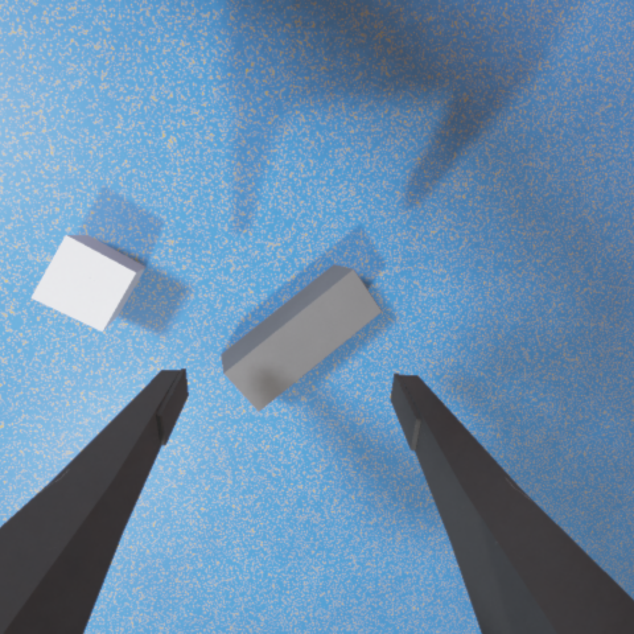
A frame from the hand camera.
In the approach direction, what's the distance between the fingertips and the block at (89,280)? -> About 4.4 cm.
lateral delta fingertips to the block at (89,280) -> My estimate is 9.3 cm left.
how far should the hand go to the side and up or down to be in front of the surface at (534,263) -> Approximately 17.4 cm right and 1.1 cm up.
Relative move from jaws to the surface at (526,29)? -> 14.4 cm right, 15.4 cm up and 15.8 cm forward.
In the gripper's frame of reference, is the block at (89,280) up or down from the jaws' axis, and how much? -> 2.7 cm up.
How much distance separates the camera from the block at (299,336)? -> 19.9 cm.
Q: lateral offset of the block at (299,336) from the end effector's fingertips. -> Around 0.4 cm right.
